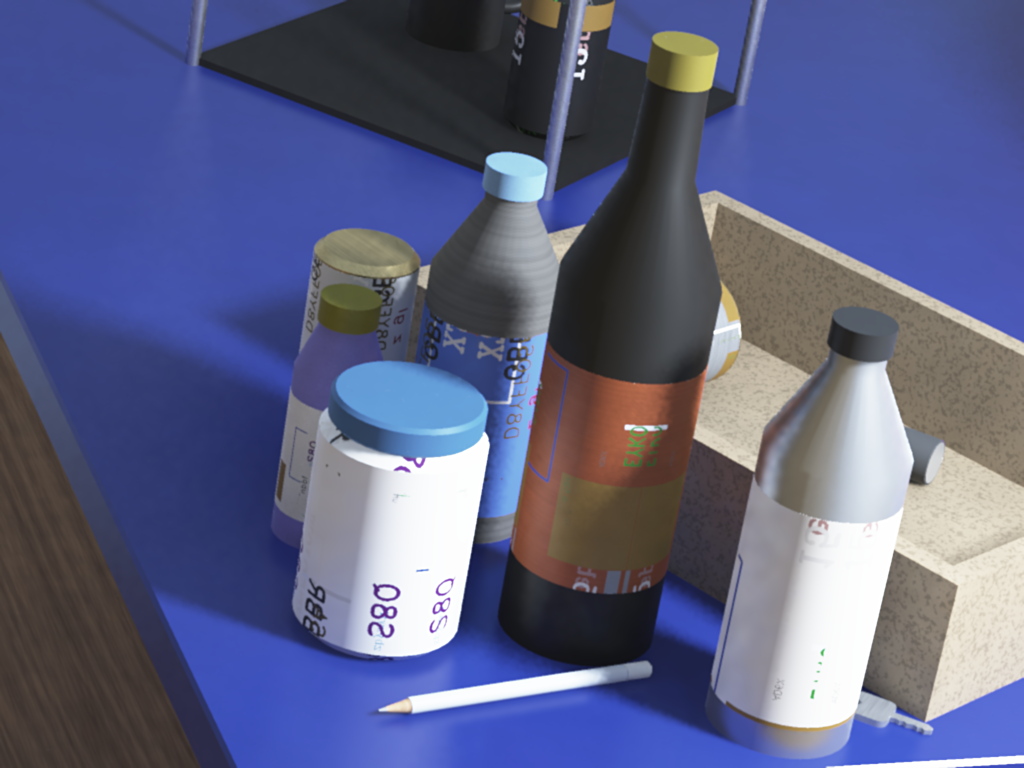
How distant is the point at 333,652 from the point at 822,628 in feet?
0.753

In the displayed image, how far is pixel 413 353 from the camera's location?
1.787 m

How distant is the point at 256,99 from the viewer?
7.169 feet

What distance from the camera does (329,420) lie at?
5.057 ft

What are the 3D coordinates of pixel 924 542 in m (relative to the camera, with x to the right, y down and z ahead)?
(0.216, 0.083, 1.755)

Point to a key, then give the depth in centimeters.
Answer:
(885, 714), 158.6 centimeters

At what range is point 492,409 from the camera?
164.9cm

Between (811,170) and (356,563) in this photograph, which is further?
(811,170)

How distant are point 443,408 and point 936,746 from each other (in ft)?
0.926

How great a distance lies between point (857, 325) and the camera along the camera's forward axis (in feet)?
4.853

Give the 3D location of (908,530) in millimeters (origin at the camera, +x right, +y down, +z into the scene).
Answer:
(208, 77, 1765)

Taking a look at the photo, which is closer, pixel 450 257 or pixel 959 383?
pixel 450 257

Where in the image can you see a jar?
(391, 510)

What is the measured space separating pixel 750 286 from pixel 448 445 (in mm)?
461

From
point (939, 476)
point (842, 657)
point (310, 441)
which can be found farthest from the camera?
point (939, 476)

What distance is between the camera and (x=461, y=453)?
153.0 cm

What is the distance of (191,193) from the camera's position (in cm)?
202.8

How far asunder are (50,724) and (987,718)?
121.3 centimetres

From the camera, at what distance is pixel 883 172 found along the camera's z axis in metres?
2.245
